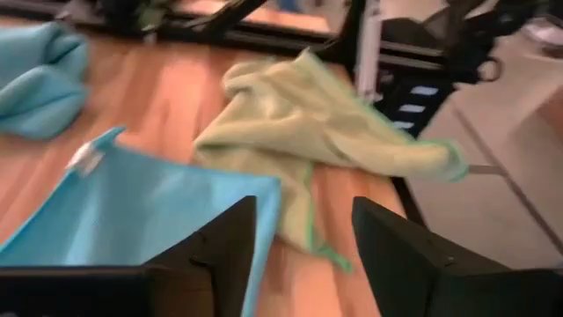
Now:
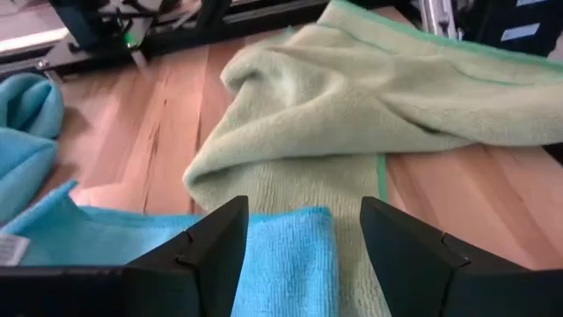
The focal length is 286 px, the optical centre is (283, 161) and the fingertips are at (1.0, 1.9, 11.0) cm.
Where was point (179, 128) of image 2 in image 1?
[184, 106]
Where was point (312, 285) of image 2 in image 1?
[265, 215]
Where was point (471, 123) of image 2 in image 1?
[362, 156]
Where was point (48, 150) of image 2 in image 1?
[82, 95]
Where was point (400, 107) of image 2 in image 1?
[329, 137]
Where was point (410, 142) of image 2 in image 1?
[329, 158]
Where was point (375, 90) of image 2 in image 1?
[317, 123]
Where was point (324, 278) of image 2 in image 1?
[272, 213]
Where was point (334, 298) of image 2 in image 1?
[276, 223]
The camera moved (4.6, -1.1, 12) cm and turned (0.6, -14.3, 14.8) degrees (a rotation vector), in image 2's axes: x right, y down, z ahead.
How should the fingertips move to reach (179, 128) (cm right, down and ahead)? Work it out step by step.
Match in image 1: (184, 106)
Lens distortion: small
Corrected for the turn = (184, 106) rotated by (-0.6, 14.3, -14.8) degrees = (249, 129)
Shift in x = 249 - 179 = 70 px
Pixels from centre = 249 - 283 = -34 px
Depth = (focal length × move right - pixels from centre × move ahead) / shift = (286 × 4.6 - (-34) × 12) / 70 = (1315.6 - (-408)) / 70 = 1723.6 / 70 = 24.6 cm
Right of the camera = (x - centre x) × depth / focal length = (179 - 283) × 24.6 / 286 = -8.9 cm
Down from the camera = (y - centre y) × depth / focal length = (128 - 161) × 24.6 / 286 = -2.8 cm
Offset = (right, down, depth) - fingertips = (-8.9, -2.8, 24.6) - (1.0, 1.9, 11.0) = (-9.9, -4.7, 13.6) cm
Between the fingers? no
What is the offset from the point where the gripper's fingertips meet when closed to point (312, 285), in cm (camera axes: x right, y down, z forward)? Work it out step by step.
Match in image 1: (265, 215)
Lens distortion: small
Corrected for the turn = (265, 215) rotated by (-0.6, 14.3, -14.8) degrees = (352, 213)
Shift in y = 213 - 285 = -72 px
Pixels from centre = 213 - 161 = 52 px
Depth = (focal length × move down - pixels from centre × move ahead) / shift = (286 × (-1.1) - 52 × 12) / (-72) = (-314.6 - 624) / (-72) = -938.6 / (-72) = 13.0 cm
Right of the camera = (x - centre x) × depth / focal length = (312 - 283) × 13.0 / 286 = 1.3 cm
Down from the camera = (y - centre y) × depth / focal length = (285 - 161) × 13.0 / 286 = 5.6 cm
Offset = (right, down, depth) - fingertips = (1.3, 5.6, 13.0) - (1.0, 1.9, 11.0) = (0.3, 3.7, 2.0) cm
Between the fingers? no
